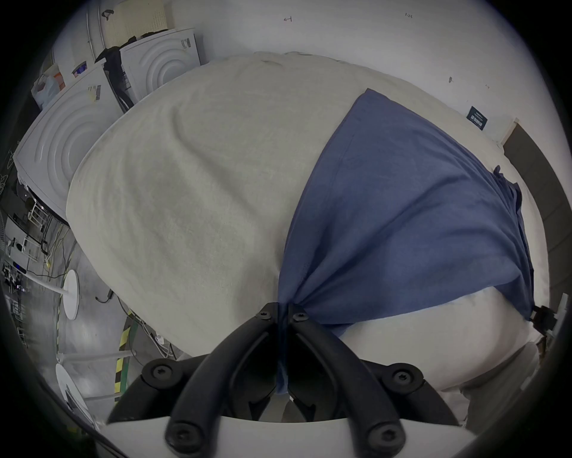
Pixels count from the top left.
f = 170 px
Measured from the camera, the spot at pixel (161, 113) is 26.1 centimeters away.
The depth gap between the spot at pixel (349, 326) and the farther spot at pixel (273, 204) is 3.2 centimeters.
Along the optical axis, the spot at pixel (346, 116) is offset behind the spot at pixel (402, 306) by 10.5 centimeters.
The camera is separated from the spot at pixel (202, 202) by 14.7 centimeters.
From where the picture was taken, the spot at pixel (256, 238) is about 13.4 centimeters away.
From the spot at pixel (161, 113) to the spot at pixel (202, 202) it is 34.3 centimeters.
